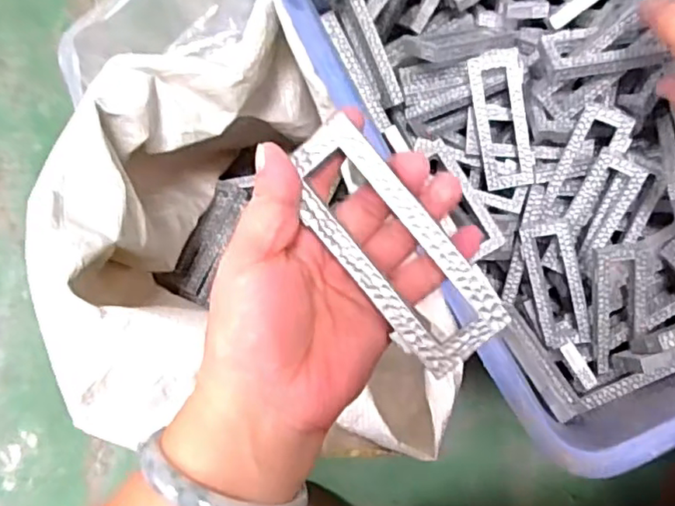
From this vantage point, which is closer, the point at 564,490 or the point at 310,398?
the point at 310,398

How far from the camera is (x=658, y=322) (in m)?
0.500

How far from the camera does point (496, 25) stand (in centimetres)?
59.7

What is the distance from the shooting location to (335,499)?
654mm

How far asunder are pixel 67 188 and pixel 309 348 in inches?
8.67

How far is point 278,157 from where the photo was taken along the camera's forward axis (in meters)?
0.254

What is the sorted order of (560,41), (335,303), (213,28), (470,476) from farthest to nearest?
(470,476)
(213,28)
(560,41)
(335,303)

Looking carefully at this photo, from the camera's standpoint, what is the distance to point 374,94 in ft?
1.852

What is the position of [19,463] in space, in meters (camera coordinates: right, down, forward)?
(-0.392, 0.266, 0.802)

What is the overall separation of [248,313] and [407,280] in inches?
2.96

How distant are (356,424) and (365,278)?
0.559 feet

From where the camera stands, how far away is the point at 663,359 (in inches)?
17.62

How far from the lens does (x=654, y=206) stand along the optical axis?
0.495 metres

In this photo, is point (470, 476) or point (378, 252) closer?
point (378, 252)

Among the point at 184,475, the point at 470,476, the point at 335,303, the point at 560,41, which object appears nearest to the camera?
the point at 184,475

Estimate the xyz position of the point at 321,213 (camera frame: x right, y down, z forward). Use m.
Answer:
(-0.005, -0.016, 0.261)

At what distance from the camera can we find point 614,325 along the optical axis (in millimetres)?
521

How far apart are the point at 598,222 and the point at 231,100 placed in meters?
0.319

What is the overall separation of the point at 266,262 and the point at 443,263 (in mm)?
73

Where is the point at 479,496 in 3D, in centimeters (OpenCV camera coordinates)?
(15.8, 26.8, 64.6)

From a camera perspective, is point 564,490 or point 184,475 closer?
point 184,475

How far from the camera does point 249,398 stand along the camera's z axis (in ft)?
0.760

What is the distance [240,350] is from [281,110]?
0.396m
